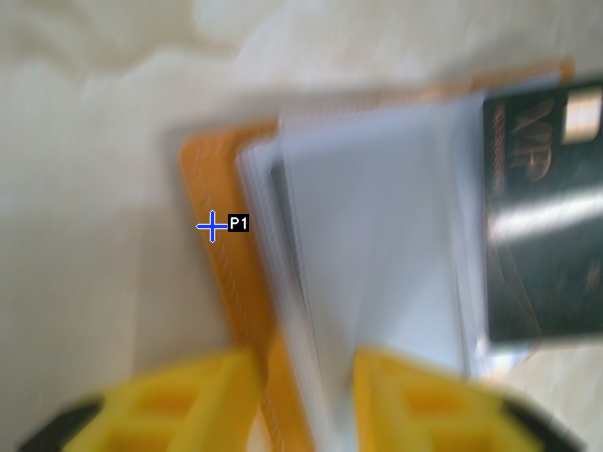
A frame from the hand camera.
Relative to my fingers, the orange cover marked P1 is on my left.
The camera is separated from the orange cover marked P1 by 80 mm.
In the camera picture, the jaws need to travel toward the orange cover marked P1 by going up.
